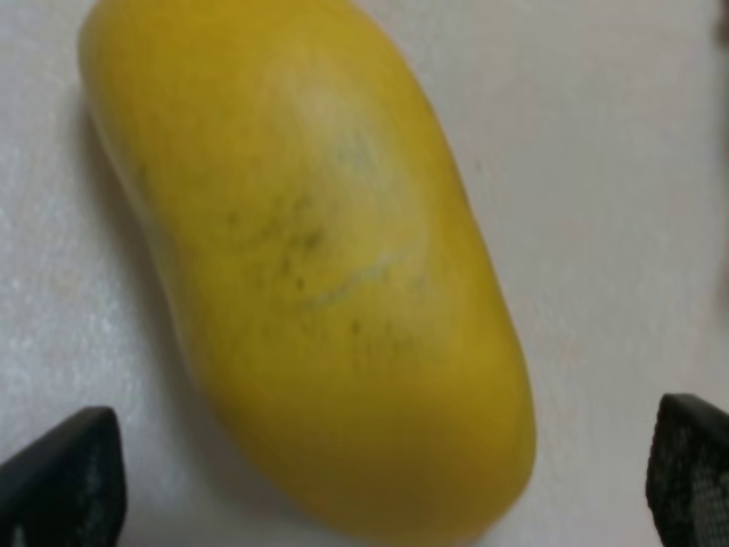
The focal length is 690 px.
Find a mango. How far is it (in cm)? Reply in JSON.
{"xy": [275, 141], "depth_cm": 10.3}
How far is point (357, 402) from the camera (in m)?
0.108
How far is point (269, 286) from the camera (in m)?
0.106
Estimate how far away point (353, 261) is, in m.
0.104
